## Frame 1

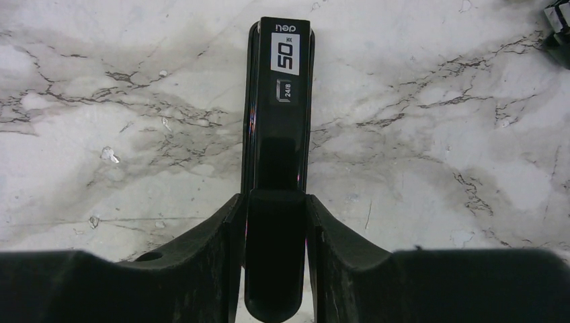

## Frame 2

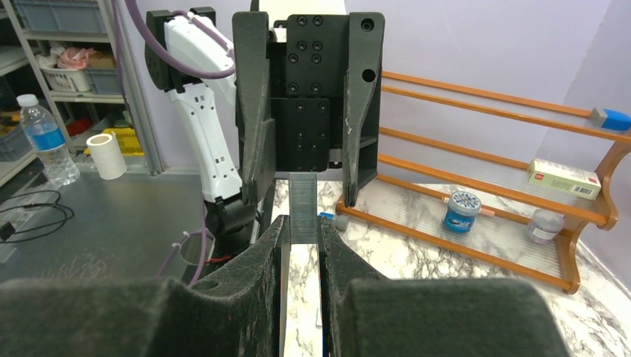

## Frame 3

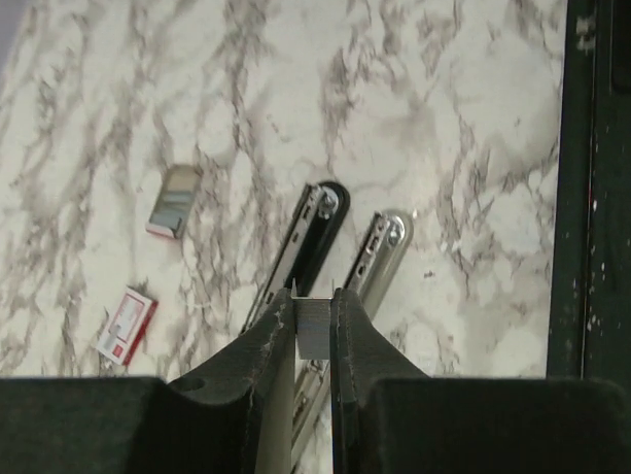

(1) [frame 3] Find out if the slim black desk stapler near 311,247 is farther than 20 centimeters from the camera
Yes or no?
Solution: Yes
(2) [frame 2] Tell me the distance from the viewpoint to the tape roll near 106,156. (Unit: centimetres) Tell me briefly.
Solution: Depth: 80.2 centimeters.
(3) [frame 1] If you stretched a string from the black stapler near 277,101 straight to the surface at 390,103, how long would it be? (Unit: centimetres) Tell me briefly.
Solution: It's about 8.2 centimeters.
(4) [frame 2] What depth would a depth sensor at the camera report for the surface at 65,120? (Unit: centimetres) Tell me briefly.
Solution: 243.1 centimeters or so.
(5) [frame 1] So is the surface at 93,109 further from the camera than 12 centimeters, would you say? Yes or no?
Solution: Yes
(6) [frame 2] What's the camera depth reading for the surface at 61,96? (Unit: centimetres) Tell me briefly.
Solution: 211.7 centimeters or so.
